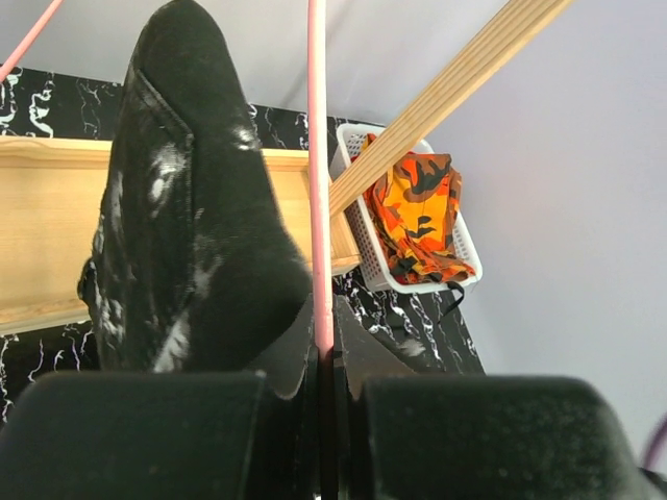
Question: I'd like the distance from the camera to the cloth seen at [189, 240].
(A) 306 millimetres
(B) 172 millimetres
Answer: (B) 172 millimetres

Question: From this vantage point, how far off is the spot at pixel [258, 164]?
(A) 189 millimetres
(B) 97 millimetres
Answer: (A) 189 millimetres

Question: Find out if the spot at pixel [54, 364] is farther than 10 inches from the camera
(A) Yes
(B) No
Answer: (A) Yes

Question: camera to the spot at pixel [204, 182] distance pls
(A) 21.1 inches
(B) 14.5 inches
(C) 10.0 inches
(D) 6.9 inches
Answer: (D) 6.9 inches

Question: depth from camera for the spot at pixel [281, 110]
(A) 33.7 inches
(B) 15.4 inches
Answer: (A) 33.7 inches

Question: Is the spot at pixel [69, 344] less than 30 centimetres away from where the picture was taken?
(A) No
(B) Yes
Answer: (A) No

